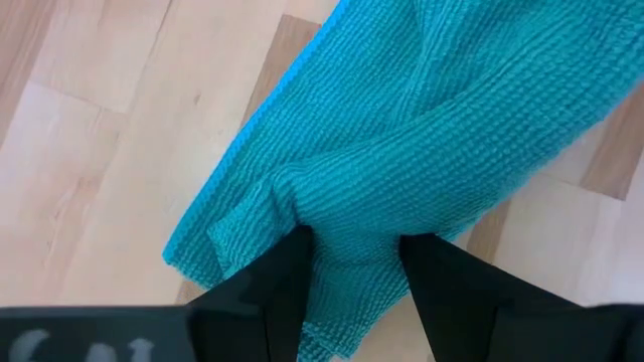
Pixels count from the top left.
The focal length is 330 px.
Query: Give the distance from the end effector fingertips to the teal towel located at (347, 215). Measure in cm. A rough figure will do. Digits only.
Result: 2
